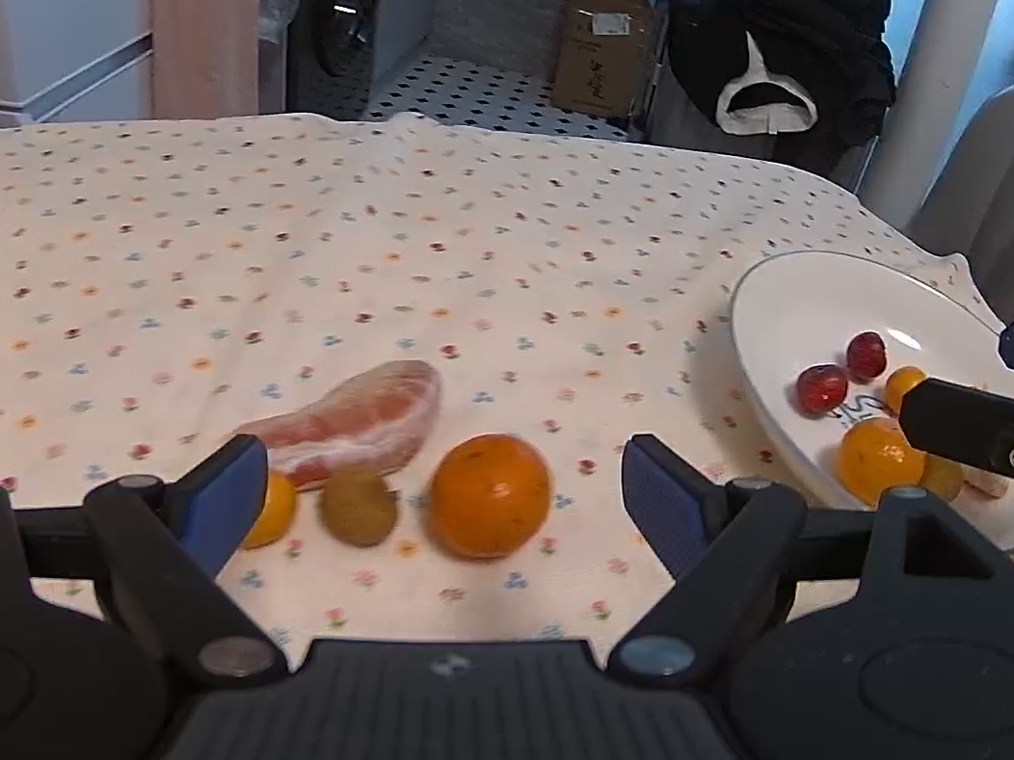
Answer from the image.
40 mm wide hole, the small brown fruit pass or not
1: Yes
2: No
1
Taking depth into account, what's the distance between the flowered tablecloth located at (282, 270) and the pink grapefruit segment located at (360, 426)?
1: 117 mm
2: 59 mm
1
In this image, which is closer: the flowered tablecloth or the pink grapefruit segment?
1: the flowered tablecloth
2: the pink grapefruit segment
2
